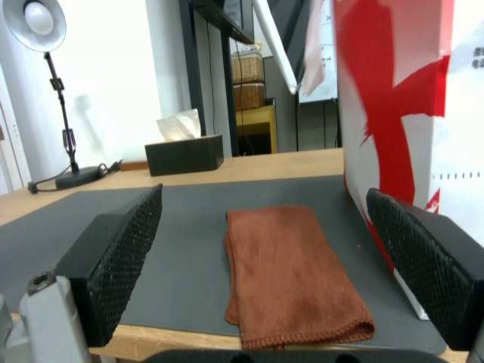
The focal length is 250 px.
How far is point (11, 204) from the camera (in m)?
0.736
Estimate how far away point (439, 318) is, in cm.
8.2
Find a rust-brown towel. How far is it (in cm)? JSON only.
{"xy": [293, 294], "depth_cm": 20.5}
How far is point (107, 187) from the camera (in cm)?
74.4
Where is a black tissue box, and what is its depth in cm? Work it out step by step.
Pixel: (190, 155)
Edge pixels: (148, 162), (222, 151)
Span in the image = √((222 − 148)² + (162 − 151)²) = 75 px
True span ≈ 24.0 cm
Depth = focal length × true span / span in the image = 250 × 24.0 / 75 = 80.0 cm
